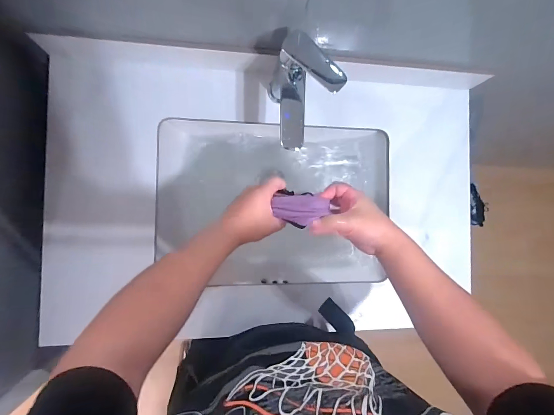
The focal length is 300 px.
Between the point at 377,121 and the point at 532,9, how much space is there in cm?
129.4

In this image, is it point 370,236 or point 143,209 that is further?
point 143,209

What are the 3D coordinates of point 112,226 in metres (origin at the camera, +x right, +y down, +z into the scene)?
(-0.287, 0.033, 0.525)

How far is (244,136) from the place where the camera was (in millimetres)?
647

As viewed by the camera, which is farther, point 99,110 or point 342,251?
point 342,251

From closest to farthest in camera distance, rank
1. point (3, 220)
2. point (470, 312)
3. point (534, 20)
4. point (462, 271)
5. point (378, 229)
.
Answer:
1. point (470, 312)
2. point (378, 229)
3. point (3, 220)
4. point (462, 271)
5. point (534, 20)

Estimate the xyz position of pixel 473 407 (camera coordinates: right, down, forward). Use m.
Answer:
(0.224, 0.227, 0.343)

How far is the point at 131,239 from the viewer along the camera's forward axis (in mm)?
530

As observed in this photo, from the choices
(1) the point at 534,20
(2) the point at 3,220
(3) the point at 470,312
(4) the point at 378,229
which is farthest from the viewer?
(1) the point at 534,20

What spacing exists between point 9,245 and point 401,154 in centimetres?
71.8

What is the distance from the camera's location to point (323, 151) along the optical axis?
687 millimetres

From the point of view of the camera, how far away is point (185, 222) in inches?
25.80

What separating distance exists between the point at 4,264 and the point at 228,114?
45.2 centimetres

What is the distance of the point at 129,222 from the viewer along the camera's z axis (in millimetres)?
531

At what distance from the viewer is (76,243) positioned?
1.683 feet

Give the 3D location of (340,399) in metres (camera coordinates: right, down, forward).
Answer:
(0.060, 0.181, 0.285)

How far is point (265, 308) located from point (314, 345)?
0.726ft

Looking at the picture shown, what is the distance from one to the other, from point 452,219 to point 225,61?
0.544 m

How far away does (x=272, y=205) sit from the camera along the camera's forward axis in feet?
1.520

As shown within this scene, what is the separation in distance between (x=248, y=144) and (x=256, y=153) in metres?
0.026

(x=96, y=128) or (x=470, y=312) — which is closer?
(x=470, y=312)

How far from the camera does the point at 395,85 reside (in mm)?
570

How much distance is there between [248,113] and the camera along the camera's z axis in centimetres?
55.4
